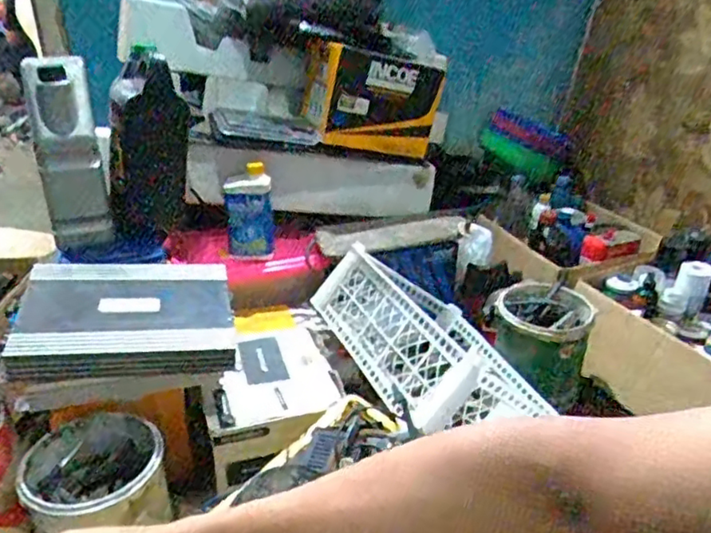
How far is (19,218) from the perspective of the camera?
7.620 ft

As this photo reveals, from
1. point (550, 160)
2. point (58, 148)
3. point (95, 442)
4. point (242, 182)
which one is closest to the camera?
point (95, 442)

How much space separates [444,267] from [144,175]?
2.177ft

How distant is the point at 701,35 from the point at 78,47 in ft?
5.063

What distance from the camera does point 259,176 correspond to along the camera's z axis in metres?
1.213

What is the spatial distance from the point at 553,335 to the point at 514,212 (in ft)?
2.185

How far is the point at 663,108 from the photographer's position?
5.875 ft

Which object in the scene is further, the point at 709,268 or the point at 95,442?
the point at 709,268

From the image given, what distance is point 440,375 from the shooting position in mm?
873

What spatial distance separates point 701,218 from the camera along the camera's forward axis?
1.490 meters

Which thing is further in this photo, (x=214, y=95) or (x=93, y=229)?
(x=214, y=95)

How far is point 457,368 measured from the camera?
2.795 ft

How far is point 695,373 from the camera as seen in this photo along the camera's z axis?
3.877 feet

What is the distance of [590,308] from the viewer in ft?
3.887

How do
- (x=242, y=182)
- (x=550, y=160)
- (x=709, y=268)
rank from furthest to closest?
1. (x=550, y=160)
2. (x=709, y=268)
3. (x=242, y=182)

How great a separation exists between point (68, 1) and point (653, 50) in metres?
1.341

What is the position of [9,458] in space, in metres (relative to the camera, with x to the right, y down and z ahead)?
(-0.460, 0.255, 0.822)

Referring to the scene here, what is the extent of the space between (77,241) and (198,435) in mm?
433

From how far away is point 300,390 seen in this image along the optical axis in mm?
998

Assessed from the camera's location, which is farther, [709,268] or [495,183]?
[495,183]

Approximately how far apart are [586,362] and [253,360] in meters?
0.664

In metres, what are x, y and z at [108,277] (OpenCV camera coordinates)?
(-0.385, 0.017, 0.962)

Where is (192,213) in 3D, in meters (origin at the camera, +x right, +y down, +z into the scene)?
(-0.321, -0.105, 1.217)
